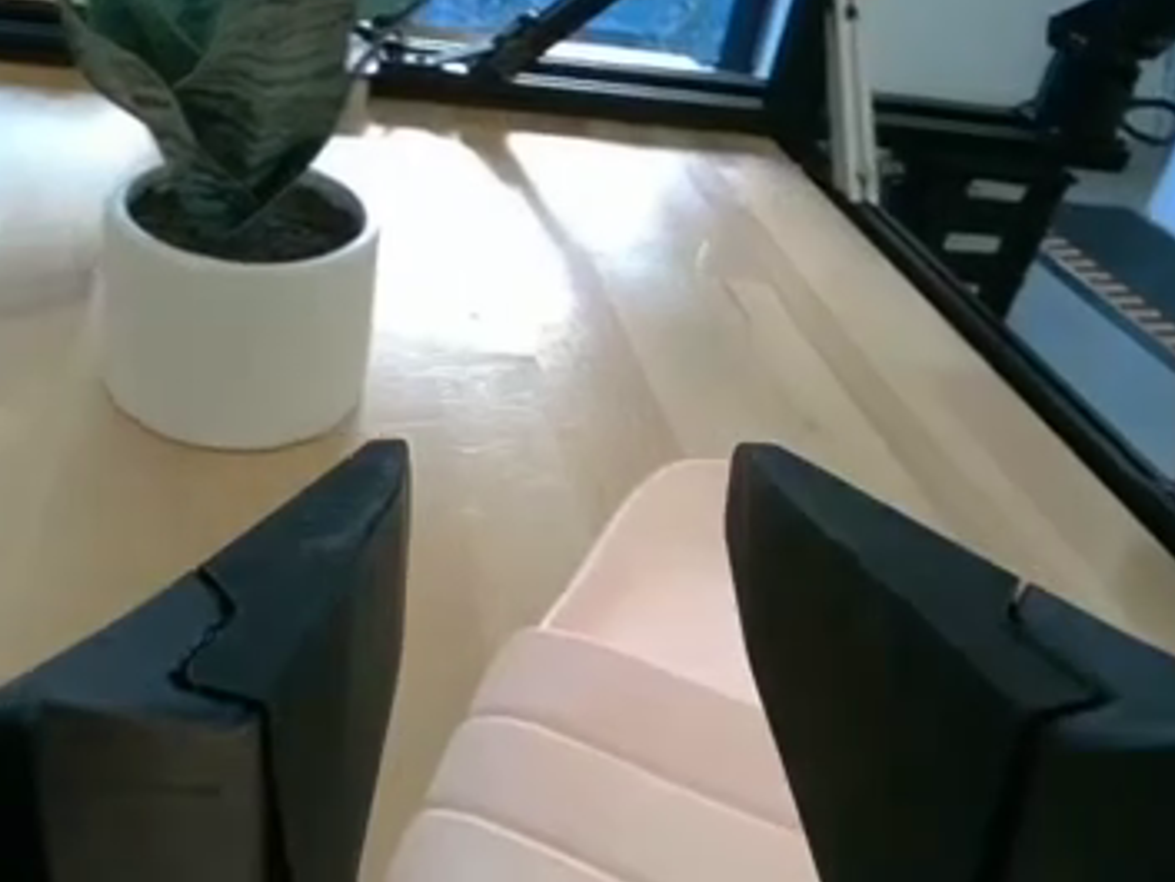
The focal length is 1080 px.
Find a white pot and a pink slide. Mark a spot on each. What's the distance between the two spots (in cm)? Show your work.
White pot: pixel (228, 337), depth ~ 36.1 cm
Pink slide: pixel (610, 773), depth ~ 27.6 cm
Gap in the image plane ~ 16.0 cm
Depth gap = 36.1 - 27.6 = 8.5 cm
Distance = sqrt(gap in the image plane**2 + depth gap**2) = sqrt(16.0**2 + 8.5**2) = 18.1 cm
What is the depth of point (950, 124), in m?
0.807
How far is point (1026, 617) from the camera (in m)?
0.068
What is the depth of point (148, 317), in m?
0.369
